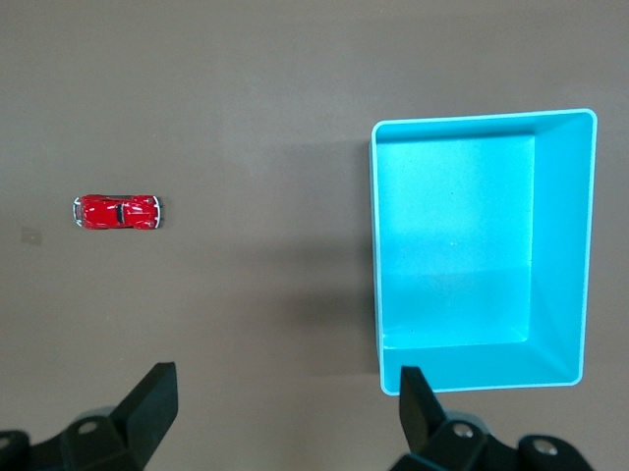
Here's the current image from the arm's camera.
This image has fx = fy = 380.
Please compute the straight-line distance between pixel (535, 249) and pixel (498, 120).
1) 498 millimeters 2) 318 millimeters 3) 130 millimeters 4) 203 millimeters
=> 4) 203 millimeters
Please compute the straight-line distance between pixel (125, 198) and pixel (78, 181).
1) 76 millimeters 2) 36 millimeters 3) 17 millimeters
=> 1) 76 millimeters
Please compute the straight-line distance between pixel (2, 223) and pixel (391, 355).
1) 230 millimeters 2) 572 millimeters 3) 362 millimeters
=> 2) 572 millimeters
